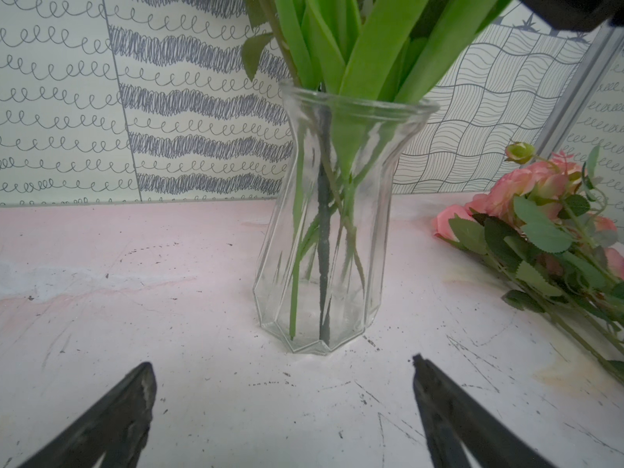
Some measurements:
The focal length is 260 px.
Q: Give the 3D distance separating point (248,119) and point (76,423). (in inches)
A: 14.8
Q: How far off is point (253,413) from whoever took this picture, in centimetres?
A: 17.7
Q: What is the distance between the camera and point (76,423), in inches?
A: 2.5
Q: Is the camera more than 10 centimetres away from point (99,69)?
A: Yes.
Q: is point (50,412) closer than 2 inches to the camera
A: No.
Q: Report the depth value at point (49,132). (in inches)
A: 11.7
